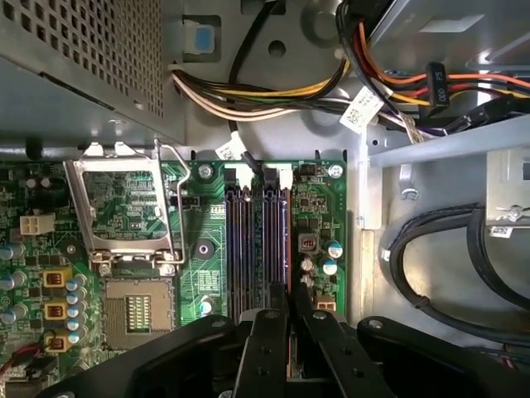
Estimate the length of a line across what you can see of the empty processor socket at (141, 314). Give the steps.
Actual size: about 3.9 cm
Edge pixels: (104, 314), (173, 314)
Size in the image = 173 - 104 = 69 px
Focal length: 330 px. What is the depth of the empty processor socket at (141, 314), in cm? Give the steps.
Distance from the camera = focal length * actual size / size in the image = 330 * 3.9 / 69 = 18.7 cm
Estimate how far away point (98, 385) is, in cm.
7.6
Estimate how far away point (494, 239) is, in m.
0.20
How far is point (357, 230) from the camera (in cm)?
19.4
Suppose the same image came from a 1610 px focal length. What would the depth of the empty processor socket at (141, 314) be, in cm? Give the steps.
Distance from the camera = focal length * actual size / size in the image = 1610 * 3.9 / 69 = 91.0 cm
